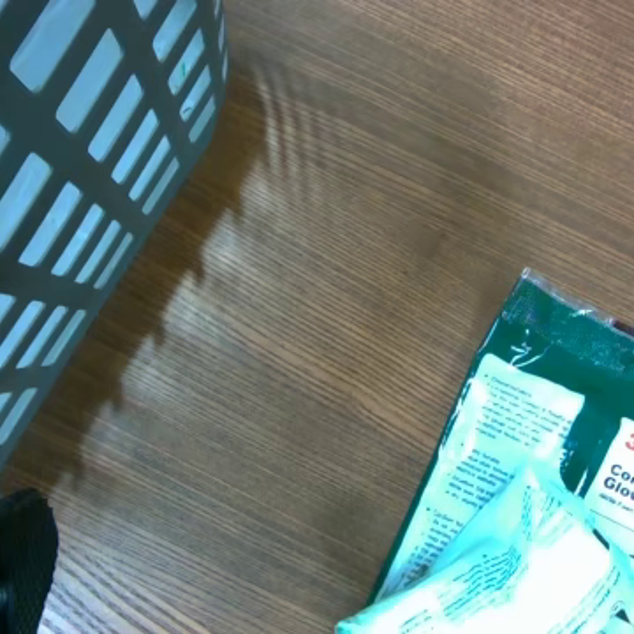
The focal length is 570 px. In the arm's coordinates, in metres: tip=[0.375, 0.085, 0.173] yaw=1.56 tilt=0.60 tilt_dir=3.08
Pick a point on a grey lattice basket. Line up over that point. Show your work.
Grey lattice basket: pixel (2, 120)
Going straight down, the gripper lands at: (338, 440)
Gap right in the image: about -0.075 m
Gap up in the image: about 0.077 m
Image right, in the arm's axes = (cos(yaw), sin(yaw)) = (cos(1.56), sin(1.56)) = (0.011, 1.000)
Image up, in the arm's axes = (-sin(yaw), cos(yaw)) = (-1.000, 0.011)
Move = gap right * image right + gap up * image up = -0.075 * (0.011, 1.000) + 0.077 * (-1.000, 0.011) = (-0.078, -0.074) m
Target = tip + move = (0.375, 0.085) + (-0.078, -0.074) = (0.297, 0.011) m
Length of the move = sqrt((-0.078)^2 + (-0.074)^2) = 0.108 m
Lined up before moving (within 0.02 m)? 0.108 >= 0.02, so no
